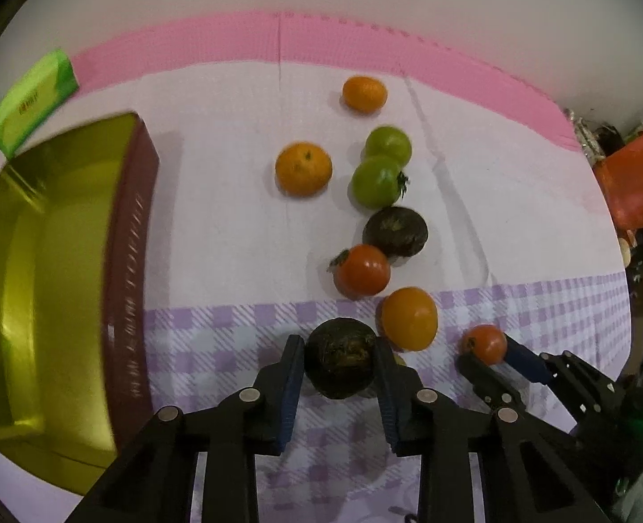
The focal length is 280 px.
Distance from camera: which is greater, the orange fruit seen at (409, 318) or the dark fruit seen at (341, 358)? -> orange fruit
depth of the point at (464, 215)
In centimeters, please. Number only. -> 20.8
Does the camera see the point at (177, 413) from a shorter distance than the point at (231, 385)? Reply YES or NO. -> YES
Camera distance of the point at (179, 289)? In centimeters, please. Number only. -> 15.0
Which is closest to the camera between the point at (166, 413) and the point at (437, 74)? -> point at (166, 413)
